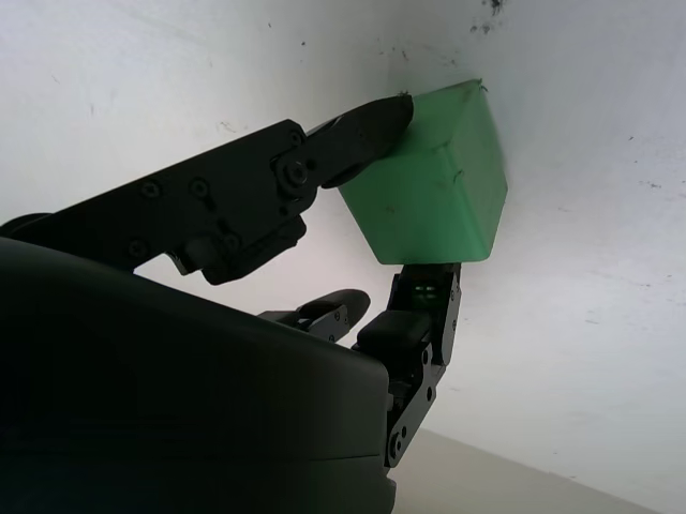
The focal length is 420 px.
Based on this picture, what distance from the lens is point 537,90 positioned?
15.2 centimetres

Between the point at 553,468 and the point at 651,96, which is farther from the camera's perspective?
the point at 553,468

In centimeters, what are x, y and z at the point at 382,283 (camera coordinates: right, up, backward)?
(2.2, -1.8, -30.5)

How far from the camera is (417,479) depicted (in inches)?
23.80

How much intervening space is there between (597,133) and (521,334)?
0.176m

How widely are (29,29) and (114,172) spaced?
0.108 meters

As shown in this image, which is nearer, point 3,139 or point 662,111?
point 662,111

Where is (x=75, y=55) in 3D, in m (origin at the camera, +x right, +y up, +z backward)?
(-0.146, 0.107, -0.220)

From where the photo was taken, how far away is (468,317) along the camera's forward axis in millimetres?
303

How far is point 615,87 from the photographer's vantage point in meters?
0.141

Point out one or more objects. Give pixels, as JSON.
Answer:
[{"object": "green block", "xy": [429, 197]}]

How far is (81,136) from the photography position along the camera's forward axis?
0.928 ft

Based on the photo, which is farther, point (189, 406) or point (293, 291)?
point (293, 291)

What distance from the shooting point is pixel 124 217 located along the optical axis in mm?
72

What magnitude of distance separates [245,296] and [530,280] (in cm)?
27.3

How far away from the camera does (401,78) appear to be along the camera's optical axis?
6.56 inches

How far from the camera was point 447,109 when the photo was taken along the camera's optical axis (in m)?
0.134

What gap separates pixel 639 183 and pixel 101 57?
259 millimetres
